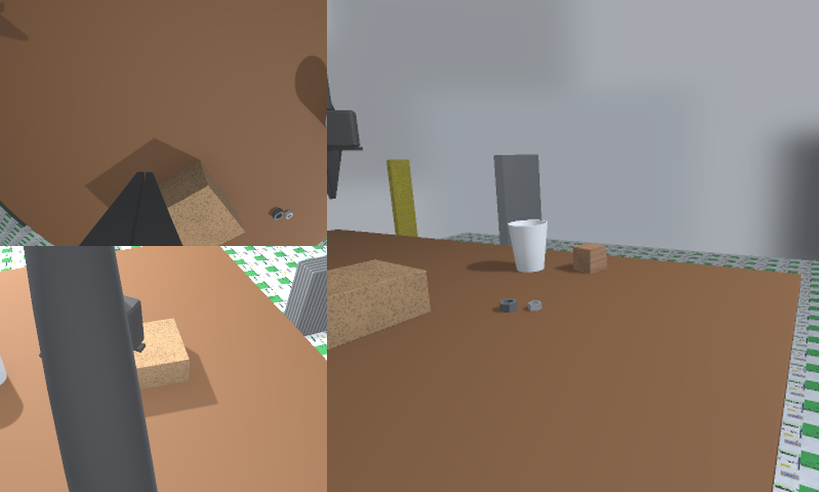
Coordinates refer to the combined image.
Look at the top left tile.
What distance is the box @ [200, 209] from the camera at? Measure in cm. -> I'd say 25.6 centimetres.
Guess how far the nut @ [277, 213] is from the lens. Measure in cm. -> Its depth is about 34.1 centimetres.
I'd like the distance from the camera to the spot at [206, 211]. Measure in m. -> 0.257 metres from the camera.
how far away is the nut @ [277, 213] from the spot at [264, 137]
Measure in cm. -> Just about 20.2 centimetres.
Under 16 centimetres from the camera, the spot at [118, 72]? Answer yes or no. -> No.
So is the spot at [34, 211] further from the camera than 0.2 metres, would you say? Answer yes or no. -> Yes.
